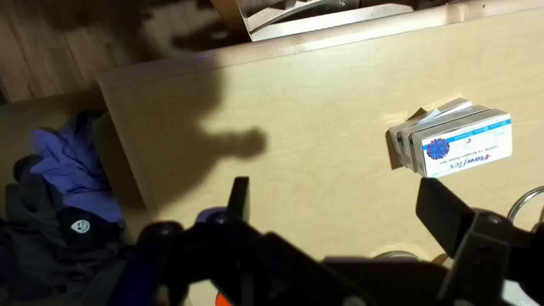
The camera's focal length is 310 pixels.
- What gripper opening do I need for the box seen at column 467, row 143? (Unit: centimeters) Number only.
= 7
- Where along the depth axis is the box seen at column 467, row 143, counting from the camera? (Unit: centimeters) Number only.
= 42
